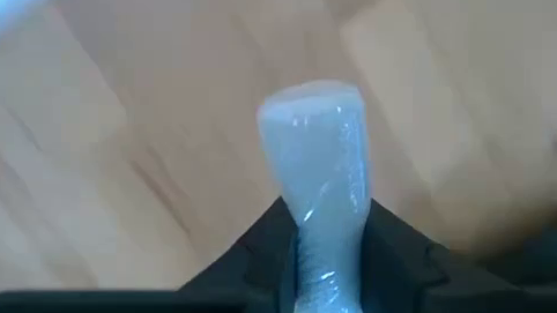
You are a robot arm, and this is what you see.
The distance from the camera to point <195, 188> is 10 in.
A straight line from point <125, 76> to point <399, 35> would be 7 in long.
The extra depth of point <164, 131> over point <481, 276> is 7 in.
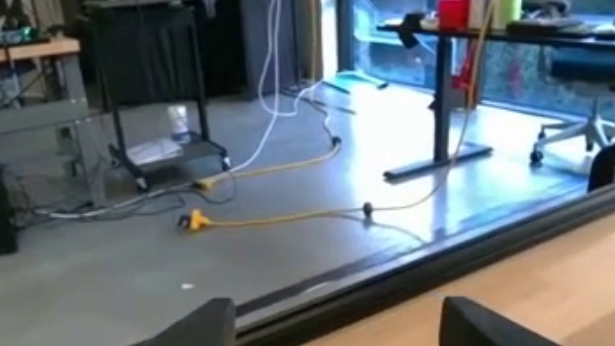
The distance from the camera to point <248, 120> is 178 in.
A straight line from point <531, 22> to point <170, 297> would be 74 in long.
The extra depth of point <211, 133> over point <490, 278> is 148 in.
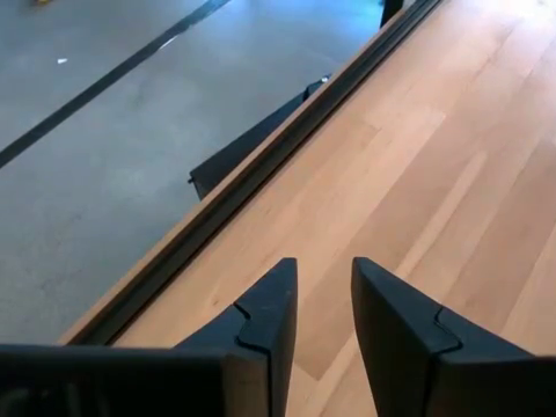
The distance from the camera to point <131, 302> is 12 in.
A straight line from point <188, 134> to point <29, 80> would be 35 in long.
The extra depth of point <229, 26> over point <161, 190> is 23 in.
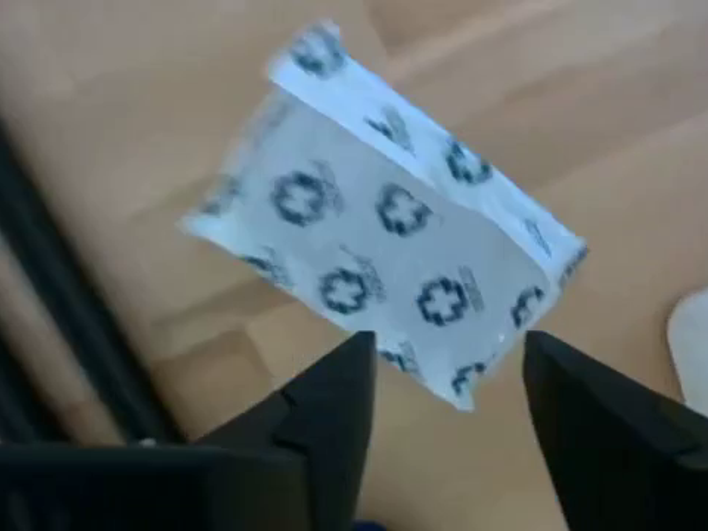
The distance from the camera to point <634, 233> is 11 in.
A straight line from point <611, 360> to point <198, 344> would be 10 in long.
